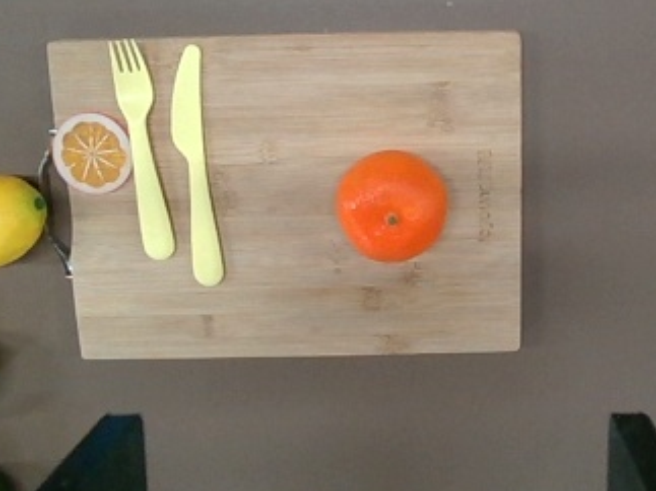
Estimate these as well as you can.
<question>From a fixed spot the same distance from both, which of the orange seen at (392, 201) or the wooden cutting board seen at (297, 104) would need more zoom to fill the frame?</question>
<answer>the orange</answer>
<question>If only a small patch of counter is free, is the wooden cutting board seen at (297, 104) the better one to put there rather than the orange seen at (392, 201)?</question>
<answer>no</answer>
